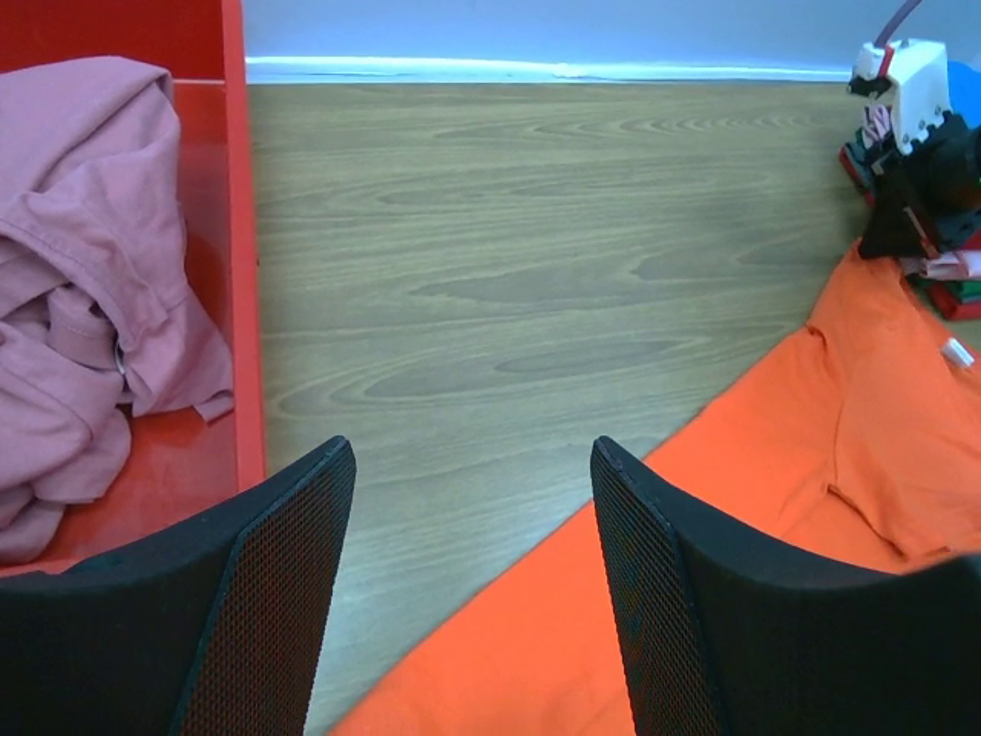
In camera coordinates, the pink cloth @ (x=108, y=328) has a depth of 0.320 meters.
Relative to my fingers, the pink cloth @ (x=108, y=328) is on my left.
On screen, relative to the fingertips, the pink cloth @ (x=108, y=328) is higher.
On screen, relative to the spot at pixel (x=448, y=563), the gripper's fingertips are higher.
